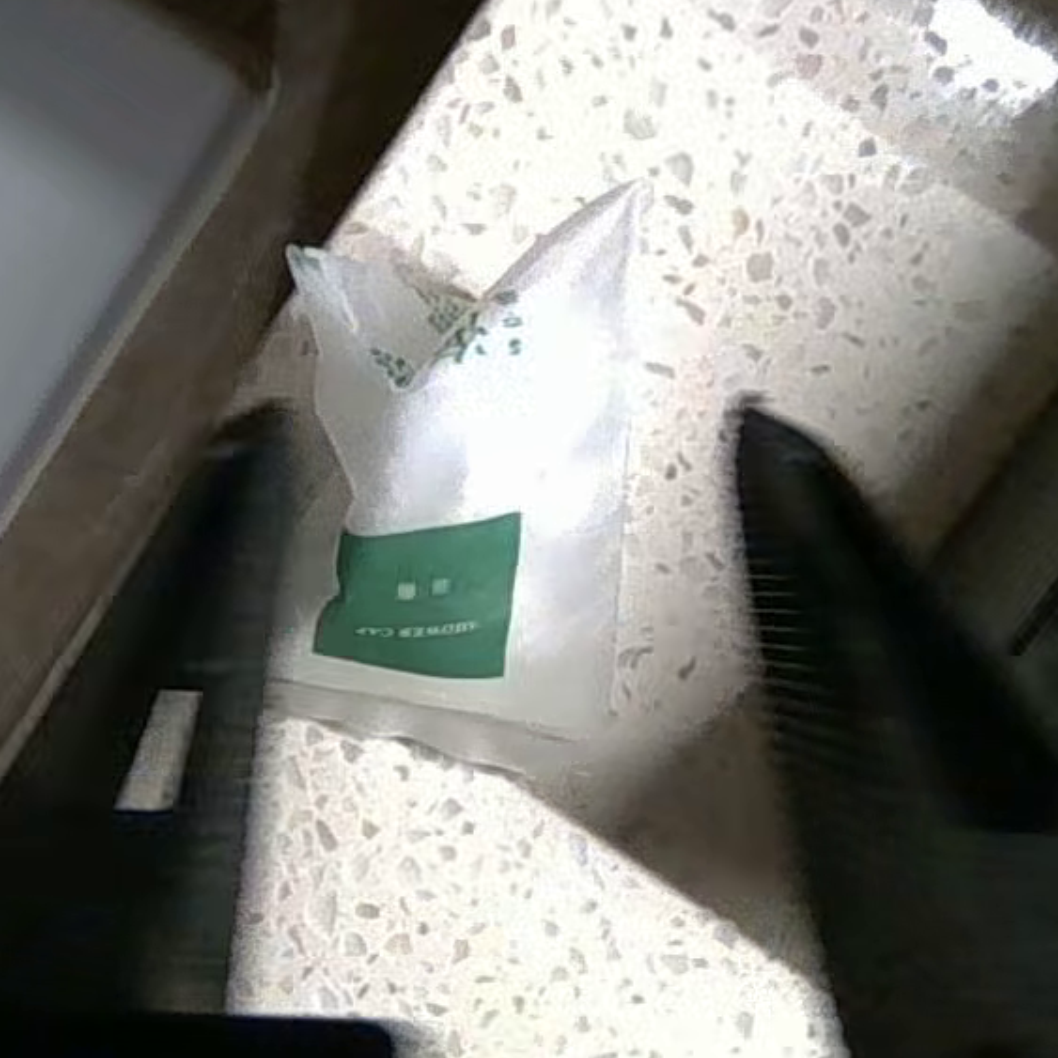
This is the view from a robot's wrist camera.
Measured side to side, is the green label at x=418, y=619 larger than 6.5 cm?
No
Give the depth of the green label at x=418, y=619 relative to the camera.
About 17.5 cm
